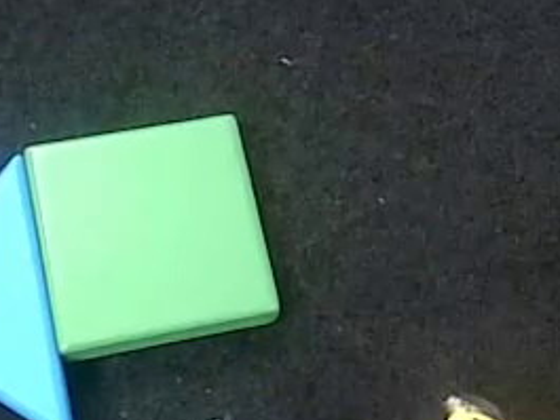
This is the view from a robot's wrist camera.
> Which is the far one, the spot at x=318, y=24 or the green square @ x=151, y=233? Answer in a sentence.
I think the spot at x=318, y=24.
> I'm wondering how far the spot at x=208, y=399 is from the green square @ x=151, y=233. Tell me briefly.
Around 2.9 cm.
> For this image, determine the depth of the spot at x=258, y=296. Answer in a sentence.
That's 15.2 cm.
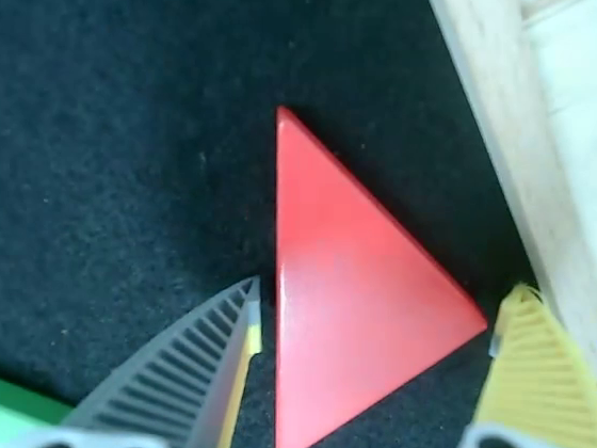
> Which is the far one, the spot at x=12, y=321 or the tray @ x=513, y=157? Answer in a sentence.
I think the spot at x=12, y=321.
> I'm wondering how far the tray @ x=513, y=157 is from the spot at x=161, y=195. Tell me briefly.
Around 7.1 cm.
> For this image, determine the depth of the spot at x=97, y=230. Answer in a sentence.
That's 10.5 cm.
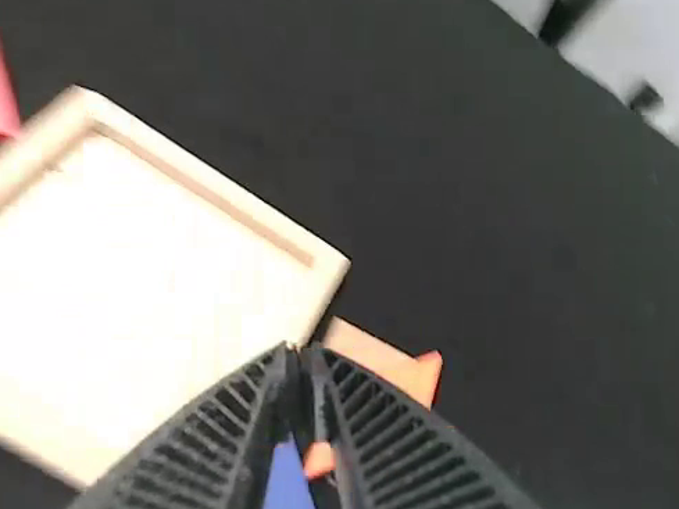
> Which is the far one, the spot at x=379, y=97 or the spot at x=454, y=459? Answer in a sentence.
I think the spot at x=379, y=97.
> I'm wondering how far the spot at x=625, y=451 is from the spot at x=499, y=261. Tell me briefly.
Around 10.0 cm.
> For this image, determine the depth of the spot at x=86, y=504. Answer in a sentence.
That's 8.4 cm.
